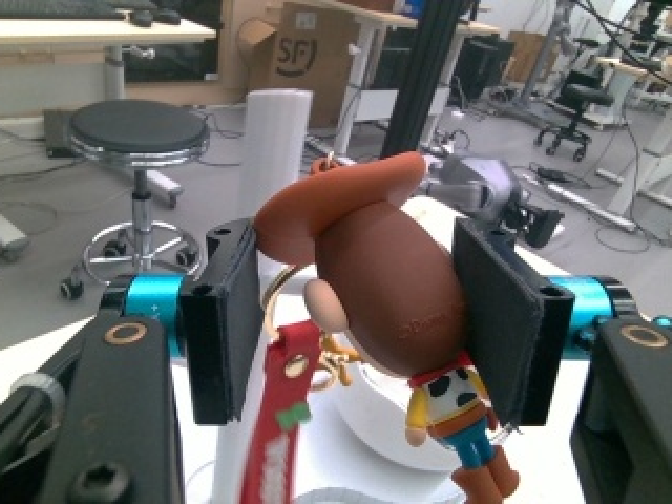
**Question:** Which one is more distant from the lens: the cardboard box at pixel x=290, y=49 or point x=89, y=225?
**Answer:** cardboard box at pixel x=290, y=49

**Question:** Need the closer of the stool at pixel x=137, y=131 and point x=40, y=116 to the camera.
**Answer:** stool at pixel x=137, y=131

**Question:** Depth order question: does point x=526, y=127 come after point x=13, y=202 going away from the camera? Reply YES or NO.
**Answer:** YES.

